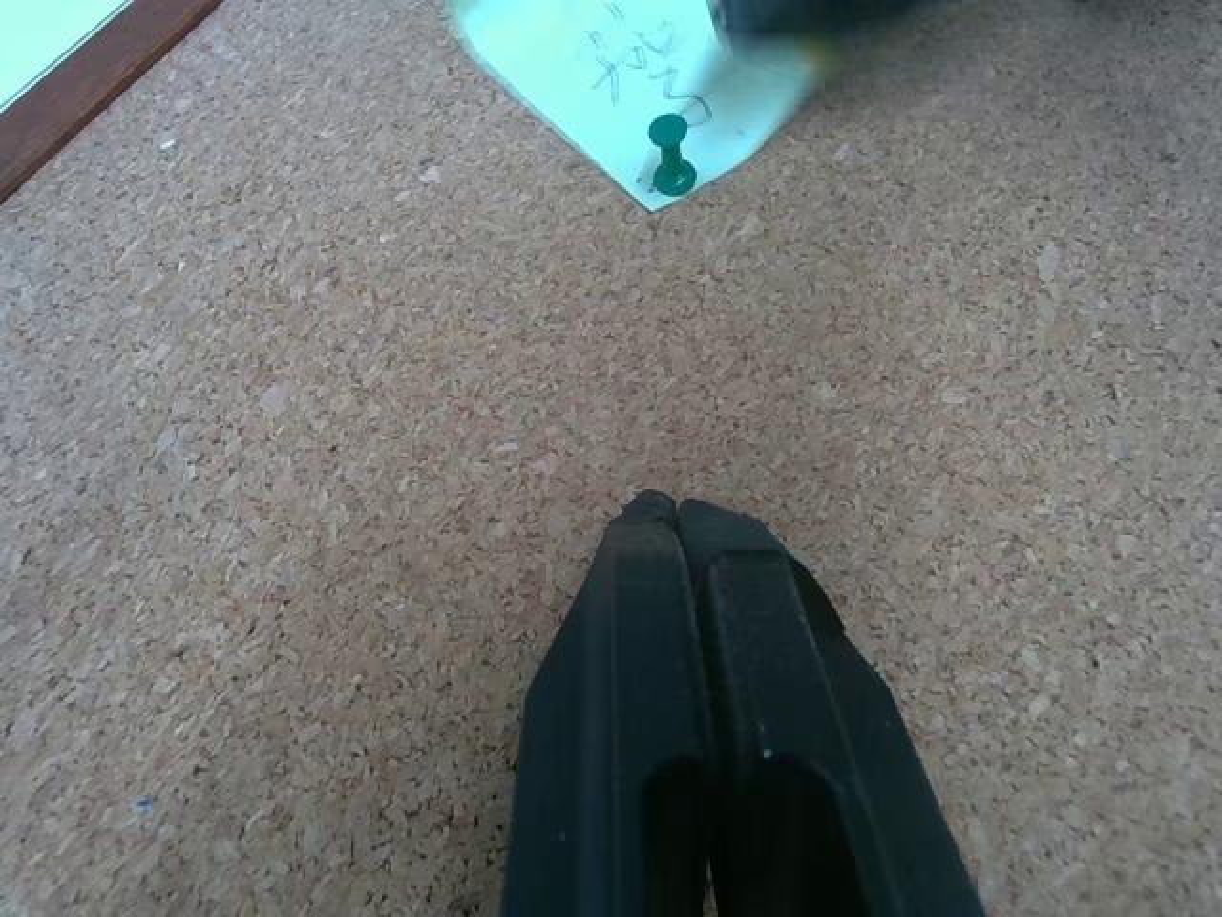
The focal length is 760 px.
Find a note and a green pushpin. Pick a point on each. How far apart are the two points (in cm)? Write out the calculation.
Note: at (600, 67), depth ≈ 15.5 cm
Green pushpin: at (676, 172), depth ≈ 13.5 cm
Offset across the image ≈ 3.3 cm
Depth offset = 15.5 - 13.5 = 2.0 cm
Straight-line distance = sqrt(offset across the image^2 + depth offset^2) = sqrt(3.3^2 + 2.0^2) = 3.9 cm
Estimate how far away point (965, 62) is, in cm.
14.9
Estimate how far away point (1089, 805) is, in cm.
8.8
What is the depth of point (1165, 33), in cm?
14.9
